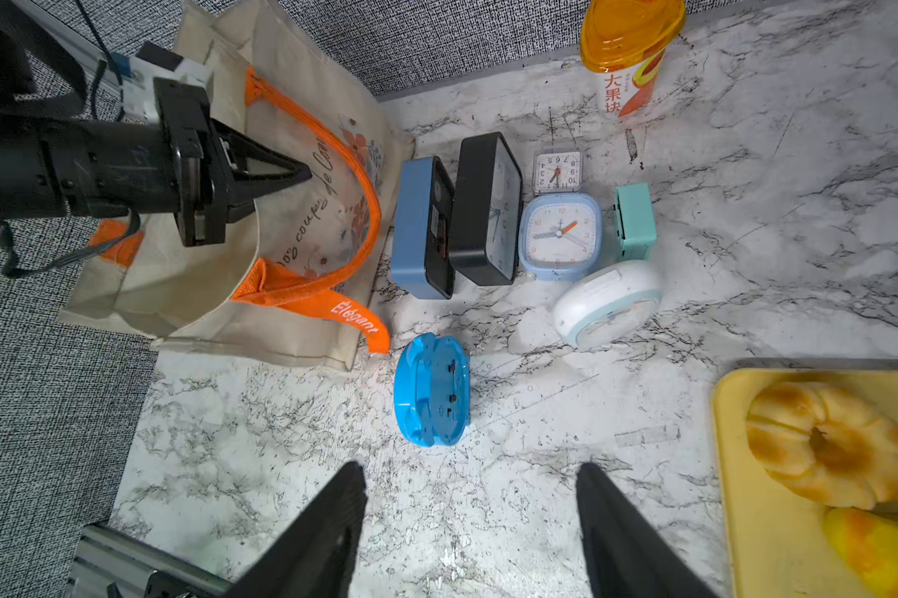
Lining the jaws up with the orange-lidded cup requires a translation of 164 mm right and 119 mm up.
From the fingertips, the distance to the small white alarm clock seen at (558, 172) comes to 392 mm.
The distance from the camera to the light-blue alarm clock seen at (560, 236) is 391 mm.
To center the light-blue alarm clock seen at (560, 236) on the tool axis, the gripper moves 99 mm right and 31 mm down.
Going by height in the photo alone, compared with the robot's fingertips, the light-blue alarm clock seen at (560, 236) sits higher.
